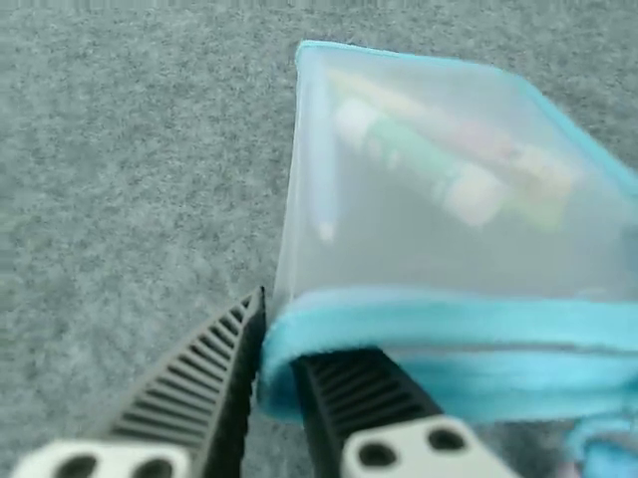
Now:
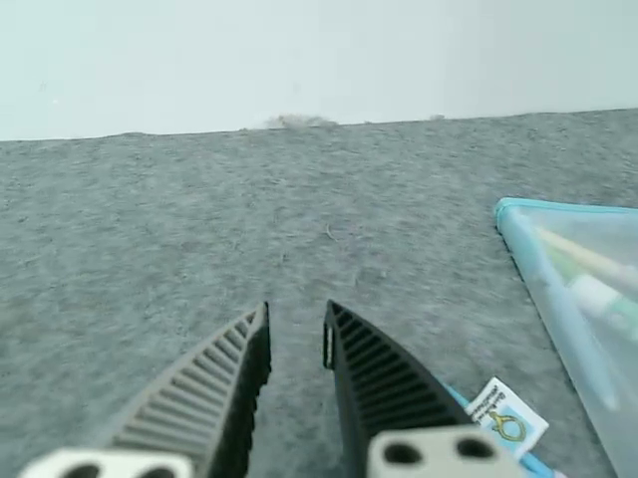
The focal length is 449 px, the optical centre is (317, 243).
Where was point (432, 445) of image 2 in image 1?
on the gripper
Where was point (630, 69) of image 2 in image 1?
out of view
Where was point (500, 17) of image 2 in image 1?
out of view
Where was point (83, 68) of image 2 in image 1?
out of view
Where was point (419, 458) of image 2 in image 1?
on the gripper
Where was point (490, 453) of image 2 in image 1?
on the gripper
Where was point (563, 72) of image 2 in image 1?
out of view
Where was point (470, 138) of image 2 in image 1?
out of view
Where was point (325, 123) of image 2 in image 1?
out of view
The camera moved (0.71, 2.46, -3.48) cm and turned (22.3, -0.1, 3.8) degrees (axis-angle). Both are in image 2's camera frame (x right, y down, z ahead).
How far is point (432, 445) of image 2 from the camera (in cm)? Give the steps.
Same point in image 1: it moves with the camera, so can't triangulate
Depth by eye ≈ 7.3 cm
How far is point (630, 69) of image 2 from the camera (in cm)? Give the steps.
Same point in image 1: out of view, so can't triangulate
Depth by eye ≈ 47.1 cm
